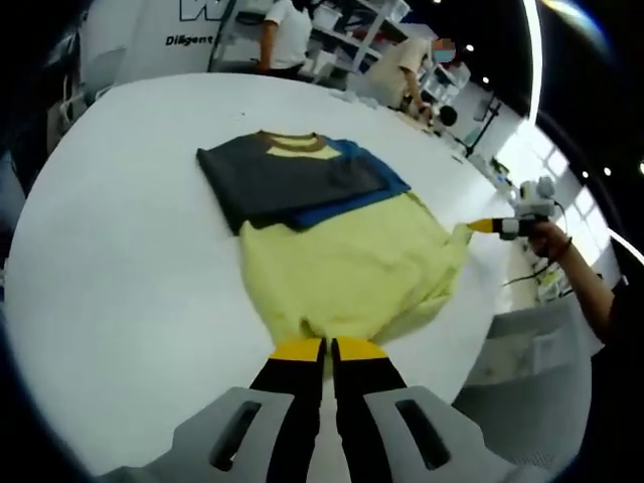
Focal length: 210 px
Give the depth of point <441, 282> relative to the camera. I need it in centimetres.
25.3

In three-dimensional space, how far apart are point <441, 282> and point <437, 126> in centimetres?
211.5

From this vantage point, how far off is point <170, 118> in centimetres?
28.1

I want to know how far point <349, 103> is from the camera. I need it in centimetres.
85.5

Need the camera-distance difference: point <437, 126> minus point <162, 246>. I need it in centimetres.
155.9

Which is further into the scene, point <421, 225> or point <158, 322>?
point <421, 225>

Give the 3D distance separating point <349, 103> and point <162, 246>. I need it in centimetres.
99.4

